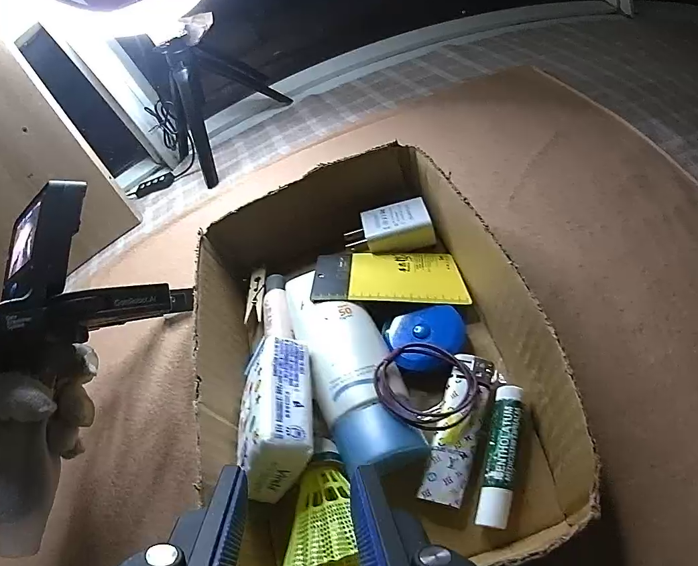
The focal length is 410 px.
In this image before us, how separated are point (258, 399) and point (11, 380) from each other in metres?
0.154

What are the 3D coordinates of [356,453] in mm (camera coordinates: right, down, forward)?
(5, 80, 185)

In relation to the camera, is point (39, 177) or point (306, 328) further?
point (39, 177)

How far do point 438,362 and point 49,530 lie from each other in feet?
1.155

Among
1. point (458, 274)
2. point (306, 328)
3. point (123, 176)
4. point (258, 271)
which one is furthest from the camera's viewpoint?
point (123, 176)

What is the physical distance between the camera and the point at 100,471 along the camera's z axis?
0.878 ft

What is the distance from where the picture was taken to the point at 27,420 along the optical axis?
17.6 cm

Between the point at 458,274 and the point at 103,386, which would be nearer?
the point at 458,274

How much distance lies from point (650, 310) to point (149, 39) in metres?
0.569

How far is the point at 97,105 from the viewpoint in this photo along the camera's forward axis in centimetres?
50.4

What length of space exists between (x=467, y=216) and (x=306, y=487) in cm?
17.1

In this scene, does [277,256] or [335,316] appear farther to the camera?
[277,256]

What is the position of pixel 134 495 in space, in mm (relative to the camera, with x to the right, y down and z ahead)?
(-157, 152, 245)

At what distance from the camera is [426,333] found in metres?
0.235

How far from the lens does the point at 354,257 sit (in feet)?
0.934

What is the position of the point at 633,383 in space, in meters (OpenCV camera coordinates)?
(0.169, 0.047, 0.196)

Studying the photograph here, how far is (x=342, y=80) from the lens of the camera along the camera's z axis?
1.857ft

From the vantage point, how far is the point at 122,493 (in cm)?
24.8

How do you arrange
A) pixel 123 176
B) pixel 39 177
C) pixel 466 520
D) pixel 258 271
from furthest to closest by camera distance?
pixel 123 176
pixel 39 177
pixel 258 271
pixel 466 520

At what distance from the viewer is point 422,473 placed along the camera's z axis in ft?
0.637

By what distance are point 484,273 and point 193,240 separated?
0.304 m

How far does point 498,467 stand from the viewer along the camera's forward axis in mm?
173
